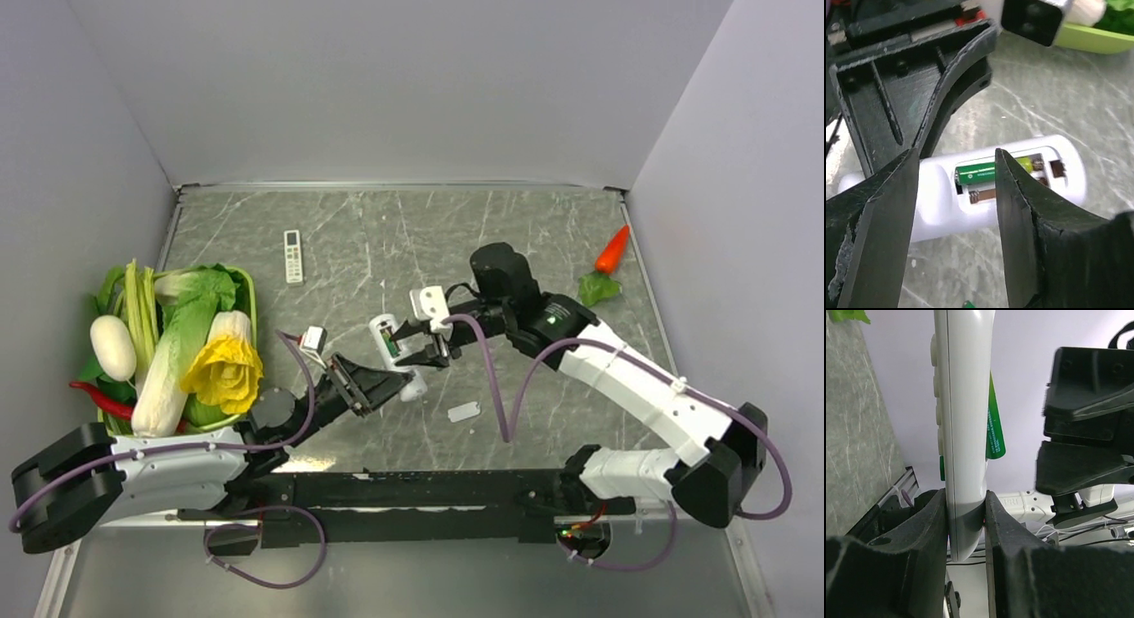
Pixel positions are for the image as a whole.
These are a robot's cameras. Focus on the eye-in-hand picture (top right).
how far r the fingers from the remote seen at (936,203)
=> 4.1 centimetres
